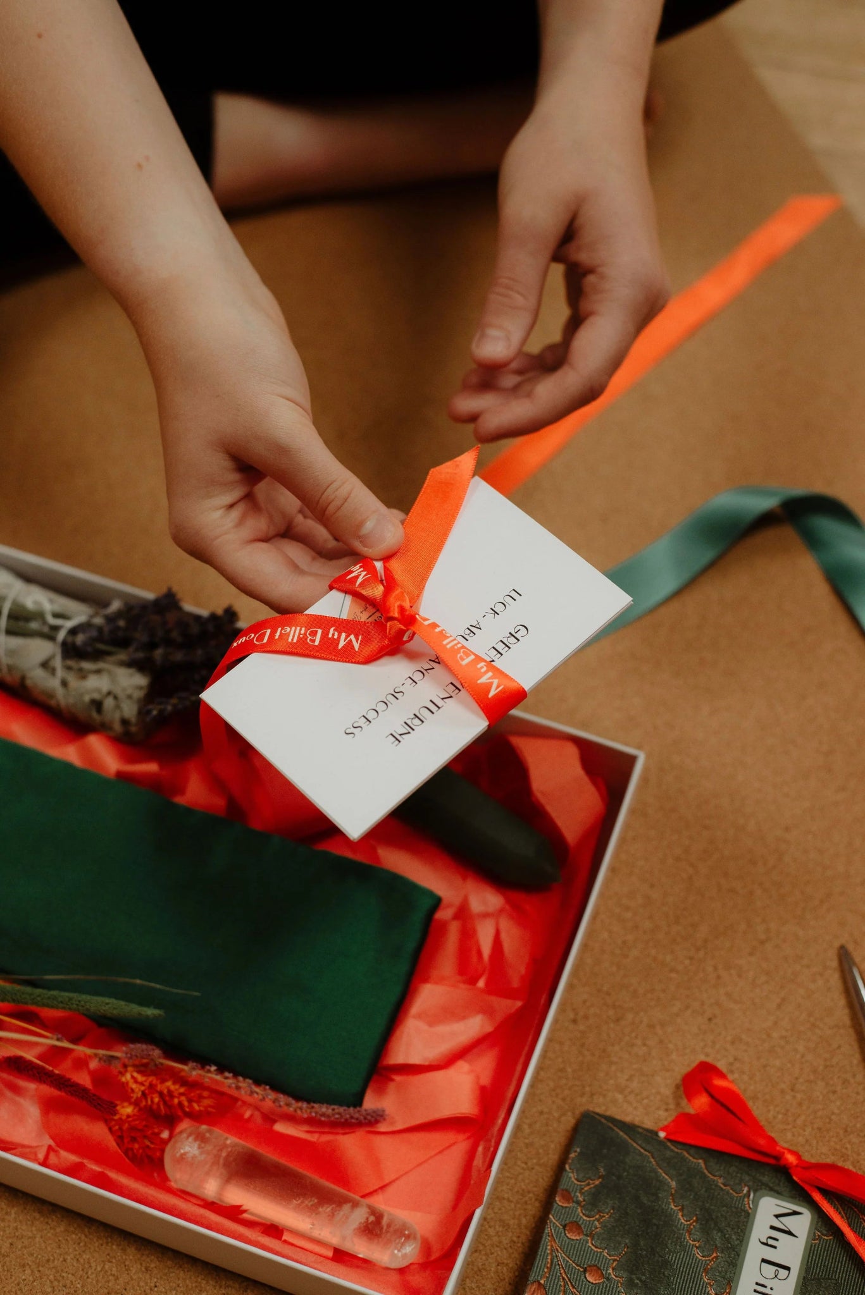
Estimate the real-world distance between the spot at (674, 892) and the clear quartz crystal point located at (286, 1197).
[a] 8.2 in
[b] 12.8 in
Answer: a
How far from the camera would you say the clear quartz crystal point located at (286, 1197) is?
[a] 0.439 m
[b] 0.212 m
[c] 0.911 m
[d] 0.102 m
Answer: a
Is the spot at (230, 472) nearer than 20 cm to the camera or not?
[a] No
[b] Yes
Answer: a
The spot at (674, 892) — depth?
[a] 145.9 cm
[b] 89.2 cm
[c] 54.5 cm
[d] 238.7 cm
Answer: c
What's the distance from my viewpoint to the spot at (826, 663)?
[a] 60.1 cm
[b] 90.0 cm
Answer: a
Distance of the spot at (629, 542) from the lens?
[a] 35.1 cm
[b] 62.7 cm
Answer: b
